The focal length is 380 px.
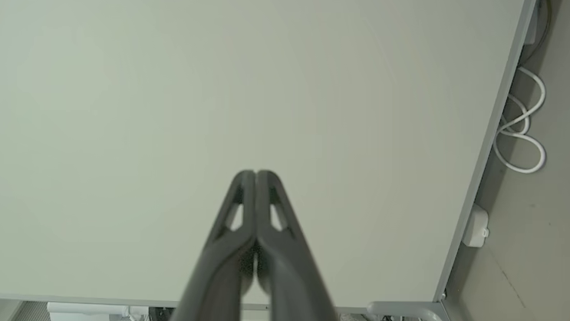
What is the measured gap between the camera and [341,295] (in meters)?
0.979

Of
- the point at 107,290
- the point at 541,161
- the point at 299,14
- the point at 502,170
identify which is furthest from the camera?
the point at 107,290

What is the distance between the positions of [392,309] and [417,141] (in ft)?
1.574

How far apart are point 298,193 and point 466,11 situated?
46.3 cm

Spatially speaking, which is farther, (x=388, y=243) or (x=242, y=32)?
(x=388, y=243)

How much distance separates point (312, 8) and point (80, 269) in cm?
81.9

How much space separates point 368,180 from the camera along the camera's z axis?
81.5 cm

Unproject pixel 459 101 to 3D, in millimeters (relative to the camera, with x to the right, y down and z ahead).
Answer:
(333, -112, 737)

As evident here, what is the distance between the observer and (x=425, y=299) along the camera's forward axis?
39.23 inches

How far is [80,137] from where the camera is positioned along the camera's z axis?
29.09 inches

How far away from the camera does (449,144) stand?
2.559ft

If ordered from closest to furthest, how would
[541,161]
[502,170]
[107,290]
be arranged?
[541,161], [502,170], [107,290]

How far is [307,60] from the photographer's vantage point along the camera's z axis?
0.687m

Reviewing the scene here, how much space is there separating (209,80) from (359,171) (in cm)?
36.0

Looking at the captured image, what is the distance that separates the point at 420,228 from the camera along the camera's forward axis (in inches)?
34.73

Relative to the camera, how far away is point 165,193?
0.813 metres

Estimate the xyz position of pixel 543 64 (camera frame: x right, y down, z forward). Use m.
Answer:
(0.483, -0.179, 0.723)

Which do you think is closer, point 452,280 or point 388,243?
point 388,243

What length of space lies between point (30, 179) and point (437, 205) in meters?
0.900

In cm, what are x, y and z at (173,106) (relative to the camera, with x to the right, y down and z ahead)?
(-21.7, -10.5, 71.8)

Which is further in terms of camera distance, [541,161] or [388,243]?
[388,243]

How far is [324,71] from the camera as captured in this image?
27.48 inches

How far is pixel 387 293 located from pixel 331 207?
319 millimetres
